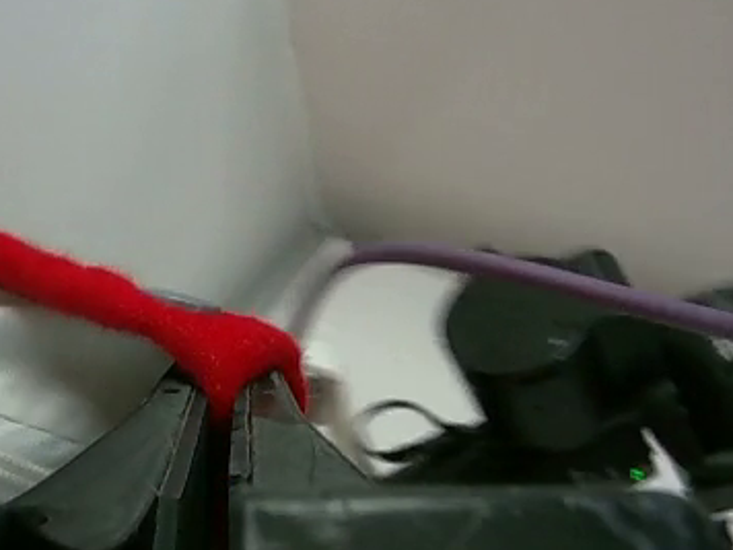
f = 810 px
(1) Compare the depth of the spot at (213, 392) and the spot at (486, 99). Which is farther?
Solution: spot at (486, 99)
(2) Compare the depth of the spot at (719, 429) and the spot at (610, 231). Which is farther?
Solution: spot at (610, 231)
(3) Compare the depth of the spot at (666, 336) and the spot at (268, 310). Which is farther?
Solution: spot at (268, 310)
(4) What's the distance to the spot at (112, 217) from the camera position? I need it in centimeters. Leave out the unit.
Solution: 80.9
